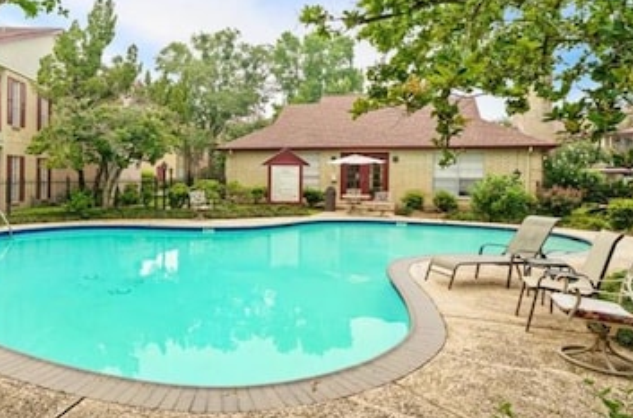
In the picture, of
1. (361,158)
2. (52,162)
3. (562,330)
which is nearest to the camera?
(562,330)

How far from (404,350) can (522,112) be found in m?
2.69

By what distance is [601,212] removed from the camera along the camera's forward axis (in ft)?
61.8

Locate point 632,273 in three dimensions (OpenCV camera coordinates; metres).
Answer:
(3.66, 0.72, 6.37)

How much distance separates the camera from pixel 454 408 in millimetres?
4105

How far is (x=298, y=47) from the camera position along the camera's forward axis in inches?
1531

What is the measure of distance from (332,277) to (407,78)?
7137 mm

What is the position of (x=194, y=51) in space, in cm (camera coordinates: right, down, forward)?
(-970, -1241, 3412)

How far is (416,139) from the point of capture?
71.9ft

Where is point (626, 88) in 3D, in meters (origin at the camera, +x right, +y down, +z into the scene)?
(1.78, -0.73, 3.05)

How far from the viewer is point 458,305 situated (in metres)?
7.32

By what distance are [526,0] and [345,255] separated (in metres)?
10.2

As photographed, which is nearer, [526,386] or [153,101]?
[526,386]

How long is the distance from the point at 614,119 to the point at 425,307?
430 centimetres

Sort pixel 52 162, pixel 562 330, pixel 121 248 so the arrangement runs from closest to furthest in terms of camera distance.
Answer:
pixel 562 330 → pixel 121 248 → pixel 52 162

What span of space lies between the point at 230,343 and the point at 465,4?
5.48 metres

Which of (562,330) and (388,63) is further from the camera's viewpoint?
(562,330)

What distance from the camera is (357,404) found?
4058 millimetres

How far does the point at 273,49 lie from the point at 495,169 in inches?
909

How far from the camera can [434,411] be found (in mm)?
4016

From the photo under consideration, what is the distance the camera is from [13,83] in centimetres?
1724

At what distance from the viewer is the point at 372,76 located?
4.66m

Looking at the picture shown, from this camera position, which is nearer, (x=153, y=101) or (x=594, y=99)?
(x=594, y=99)
